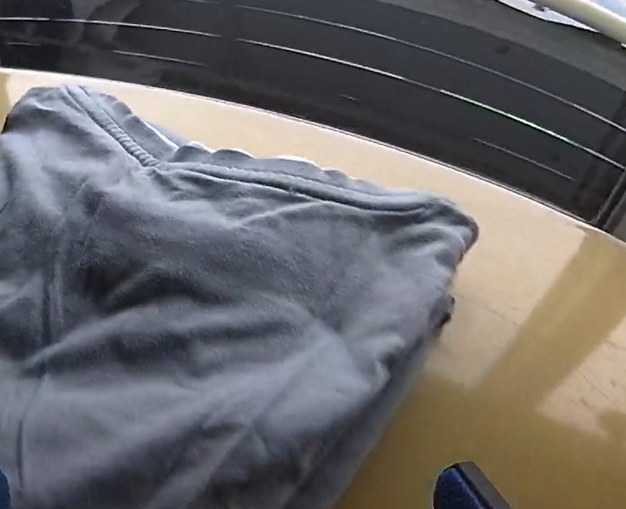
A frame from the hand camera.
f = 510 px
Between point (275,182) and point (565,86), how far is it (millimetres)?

433

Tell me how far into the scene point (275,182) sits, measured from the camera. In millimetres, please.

194

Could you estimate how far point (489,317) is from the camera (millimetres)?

205

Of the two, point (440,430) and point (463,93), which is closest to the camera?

point (440,430)

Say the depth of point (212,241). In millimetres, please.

170

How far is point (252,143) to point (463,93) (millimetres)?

354

